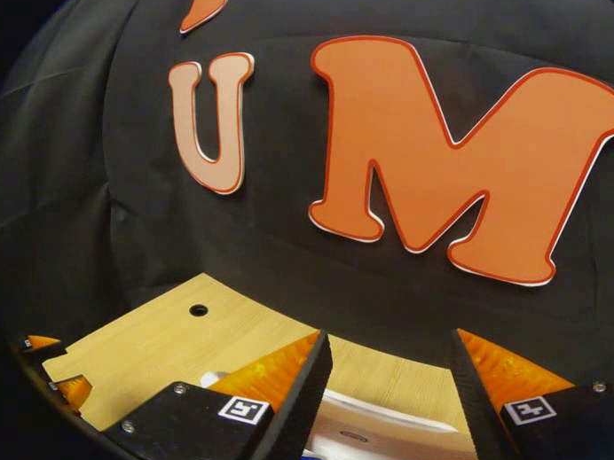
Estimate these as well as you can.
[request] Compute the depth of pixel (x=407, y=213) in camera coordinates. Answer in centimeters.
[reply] 30.5
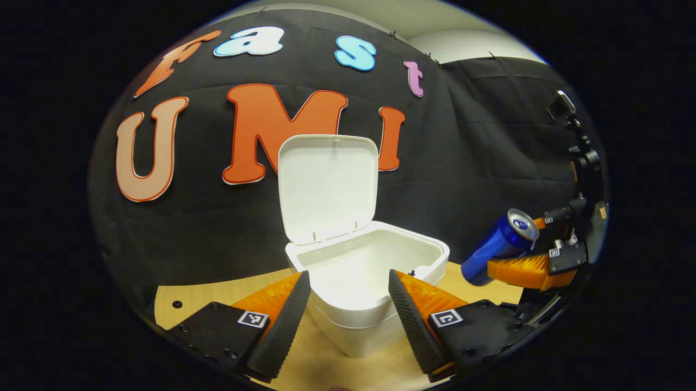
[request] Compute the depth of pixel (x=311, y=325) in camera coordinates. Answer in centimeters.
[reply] 28.4
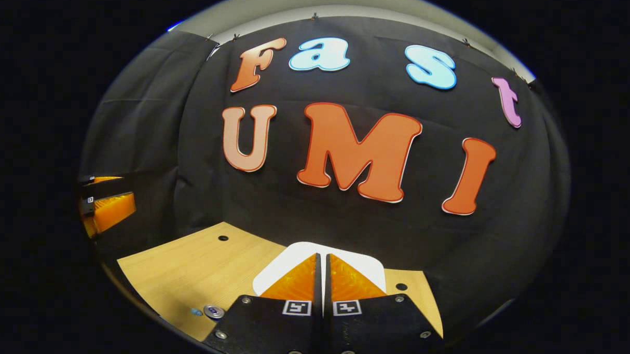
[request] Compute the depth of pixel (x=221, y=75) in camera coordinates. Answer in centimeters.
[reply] 60.5
